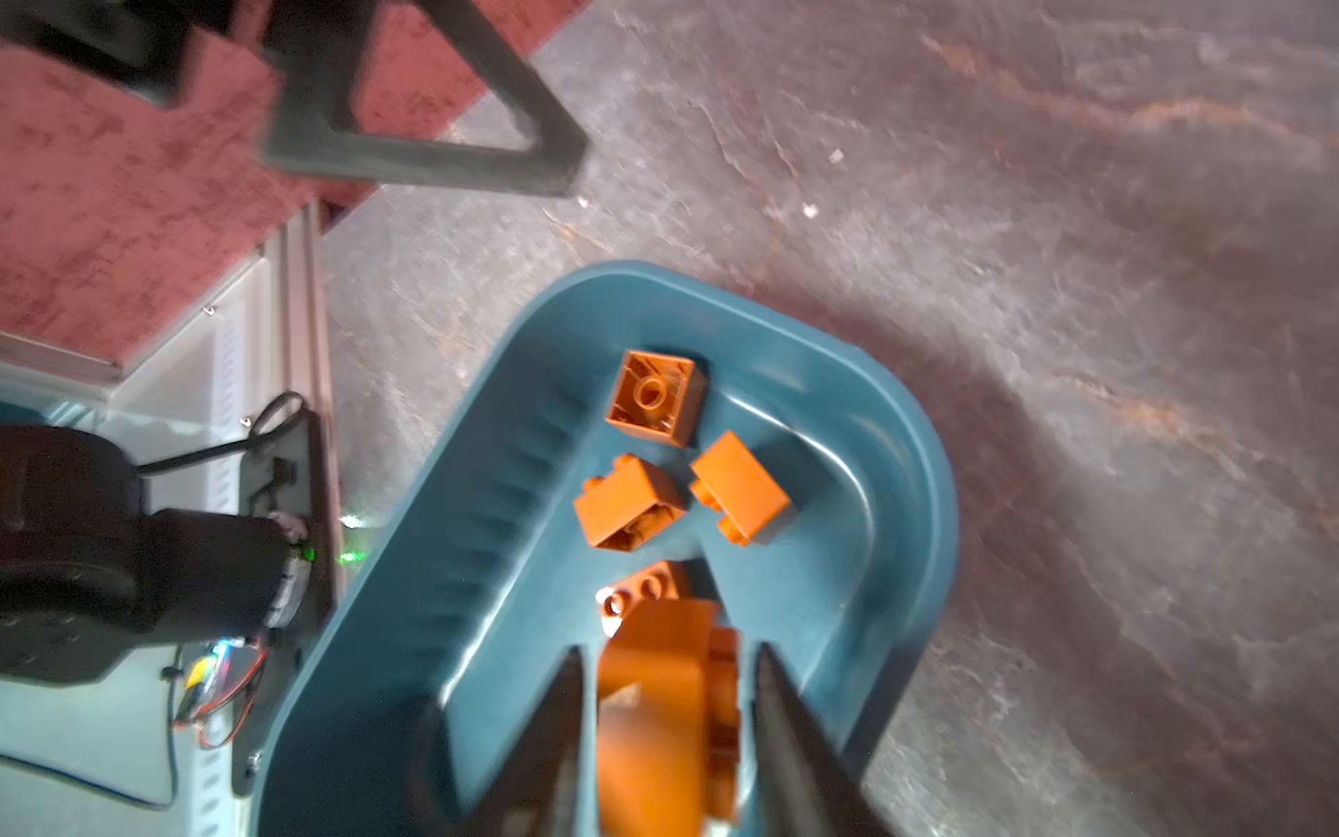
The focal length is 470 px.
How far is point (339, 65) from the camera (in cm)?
11.3
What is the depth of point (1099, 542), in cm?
14.8
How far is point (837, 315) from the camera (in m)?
0.202
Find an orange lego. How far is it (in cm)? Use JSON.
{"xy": [736, 489], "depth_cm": 16.0}
